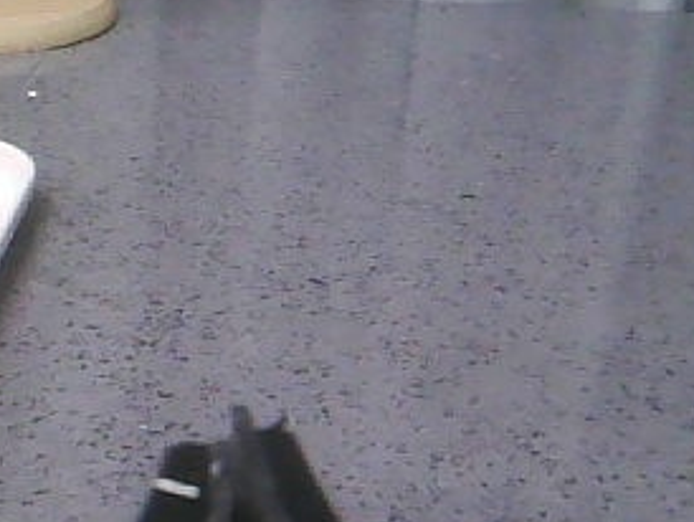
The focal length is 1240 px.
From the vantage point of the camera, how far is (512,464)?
29.6cm

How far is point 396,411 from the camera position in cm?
31.2

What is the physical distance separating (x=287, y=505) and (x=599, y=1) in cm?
64.7

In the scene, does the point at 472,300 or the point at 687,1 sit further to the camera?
the point at 687,1

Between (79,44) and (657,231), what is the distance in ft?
0.94

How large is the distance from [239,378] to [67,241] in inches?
3.70

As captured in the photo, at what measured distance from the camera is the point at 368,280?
0.38 meters

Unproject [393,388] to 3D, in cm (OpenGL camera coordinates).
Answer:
(1.2, -3.2, -32.1)

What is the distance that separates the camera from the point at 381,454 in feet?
0.97

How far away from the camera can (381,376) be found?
326 millimetres

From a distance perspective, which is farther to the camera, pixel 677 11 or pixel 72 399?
pixel 677 11

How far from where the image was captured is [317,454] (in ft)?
0.96

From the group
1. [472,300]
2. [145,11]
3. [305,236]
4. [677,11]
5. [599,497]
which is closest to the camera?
[599,497]

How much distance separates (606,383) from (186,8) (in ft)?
1.26

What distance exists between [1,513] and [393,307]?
0.451ft

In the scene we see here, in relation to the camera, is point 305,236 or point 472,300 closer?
point 472,300

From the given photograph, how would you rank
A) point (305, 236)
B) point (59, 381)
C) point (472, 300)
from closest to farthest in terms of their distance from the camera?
point (59, 381)
point (472, 300)
point (305, 236)

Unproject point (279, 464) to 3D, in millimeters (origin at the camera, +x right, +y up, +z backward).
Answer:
(-6, -17, -107)

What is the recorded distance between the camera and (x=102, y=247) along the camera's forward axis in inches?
14.97

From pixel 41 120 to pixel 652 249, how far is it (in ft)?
0.76

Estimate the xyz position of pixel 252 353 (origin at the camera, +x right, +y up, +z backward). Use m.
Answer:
(-0.025, -0.024, -0.330)

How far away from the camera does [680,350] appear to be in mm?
353

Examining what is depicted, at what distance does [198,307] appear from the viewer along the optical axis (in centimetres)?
35.1
